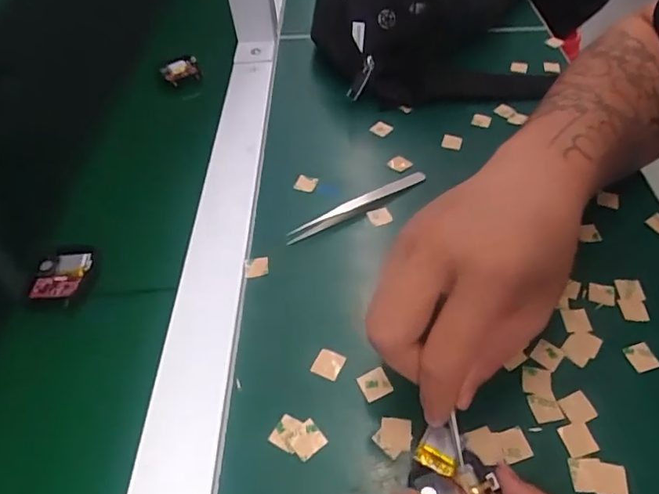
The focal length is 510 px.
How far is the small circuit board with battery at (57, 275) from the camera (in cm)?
32.5
